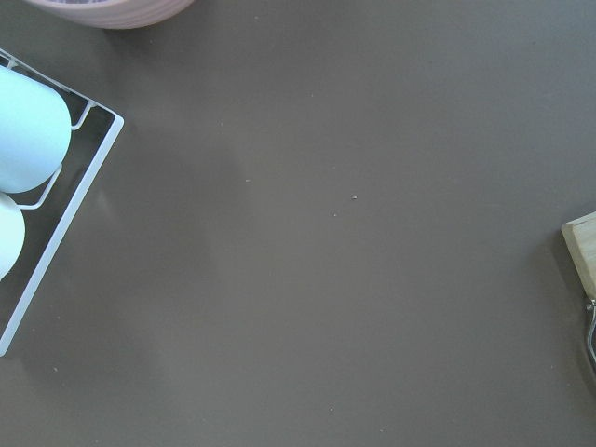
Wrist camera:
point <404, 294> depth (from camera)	35 cm
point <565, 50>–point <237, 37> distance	27 cm
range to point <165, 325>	36 cm
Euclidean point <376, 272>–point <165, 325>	18 cm
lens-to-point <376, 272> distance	35 cm
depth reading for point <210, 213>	36 cm
